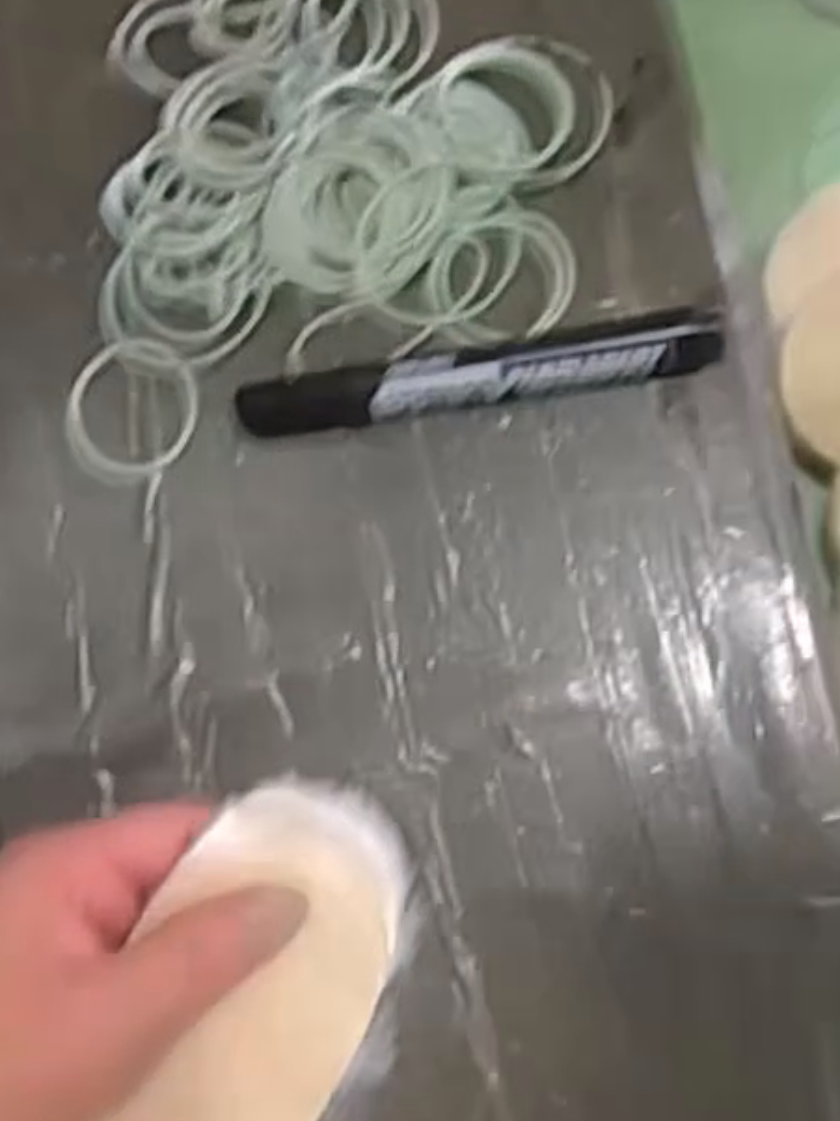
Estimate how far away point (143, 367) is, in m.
0.37
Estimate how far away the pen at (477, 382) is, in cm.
35.2
